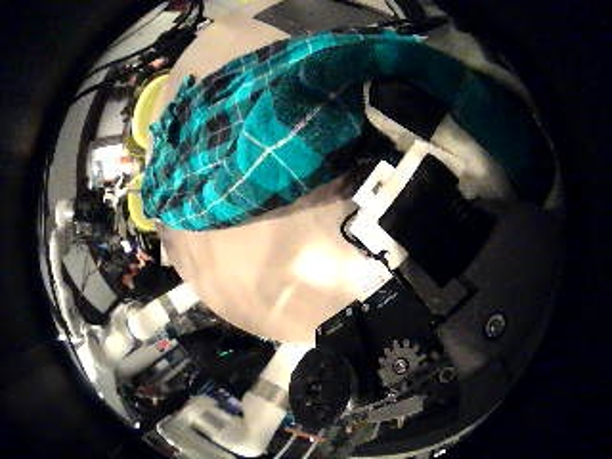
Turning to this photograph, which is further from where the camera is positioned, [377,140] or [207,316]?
[207,316]

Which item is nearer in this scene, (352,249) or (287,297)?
(352,249)

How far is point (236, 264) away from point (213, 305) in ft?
0.690

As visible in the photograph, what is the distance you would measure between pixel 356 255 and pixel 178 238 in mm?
405

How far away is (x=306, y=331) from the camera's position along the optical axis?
0.182m

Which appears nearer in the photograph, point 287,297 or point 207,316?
point 287,297

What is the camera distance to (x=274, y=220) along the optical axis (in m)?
0.160

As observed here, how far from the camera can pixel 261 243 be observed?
0.176m

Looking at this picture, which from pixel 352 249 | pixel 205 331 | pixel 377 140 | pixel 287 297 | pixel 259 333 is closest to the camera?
pixel 377 140

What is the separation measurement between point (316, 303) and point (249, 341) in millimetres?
413

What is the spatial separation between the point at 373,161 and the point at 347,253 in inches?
3.39

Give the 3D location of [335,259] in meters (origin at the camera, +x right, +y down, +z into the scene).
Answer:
(0.034, 0.034, 0.140)

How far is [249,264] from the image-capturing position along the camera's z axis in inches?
7.69

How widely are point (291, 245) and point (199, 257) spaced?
0.236 m

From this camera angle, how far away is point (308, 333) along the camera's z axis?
0.181m

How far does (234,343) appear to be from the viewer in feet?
1.178

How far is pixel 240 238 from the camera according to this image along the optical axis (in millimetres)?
190

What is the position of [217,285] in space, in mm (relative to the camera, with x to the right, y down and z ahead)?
(-175, 126, 260)

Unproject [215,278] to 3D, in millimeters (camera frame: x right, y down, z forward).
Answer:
(-174, 106, 254)

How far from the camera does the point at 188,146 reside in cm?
17.3

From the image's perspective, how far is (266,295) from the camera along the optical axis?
7.73 inches

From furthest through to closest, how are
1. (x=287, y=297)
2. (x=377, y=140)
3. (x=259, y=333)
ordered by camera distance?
(x=259, y=333) → (x=287, y=297) → (x=377, y=140)

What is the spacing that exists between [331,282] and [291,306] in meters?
0.076
